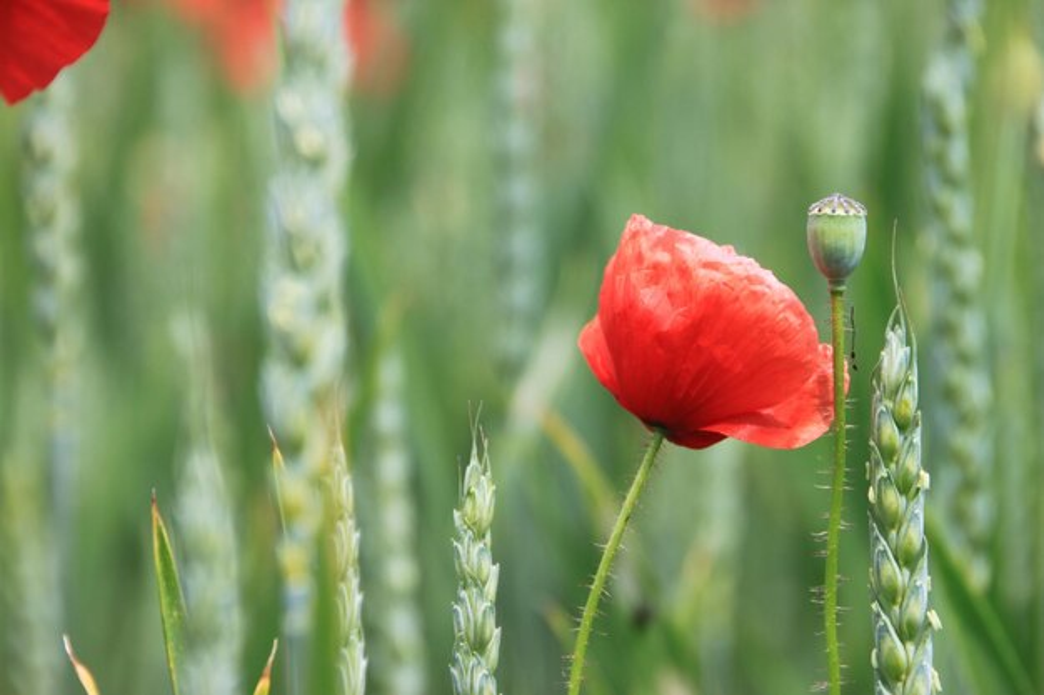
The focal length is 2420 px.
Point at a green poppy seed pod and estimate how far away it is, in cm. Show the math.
Pixel: (836, 237)
Edge pixels: (836, 285), (838, 194)
Apparent size = √((838 − 836)² + (285 − 194)²) = 91 px
Actual size ≈ 1.7 cm
Depth = focal length × actual size / apparent size = 2420 × 1.7 / 91 = 45.2 cm
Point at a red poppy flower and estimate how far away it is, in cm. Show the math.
Pixel: (706, 342)
Edge pixels: (606, 272), (829, 425)
Apparent size = √((829 − 606)² + (425 − 272)²) = 270 px
Actual size ≈ 5.5 cm
Depth = focal length × actual size / apparent size = 2420 × 5.5 / 270 = 49.3 cm
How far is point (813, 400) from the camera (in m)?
0.490
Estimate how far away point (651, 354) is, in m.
0.492
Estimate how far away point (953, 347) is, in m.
0.673
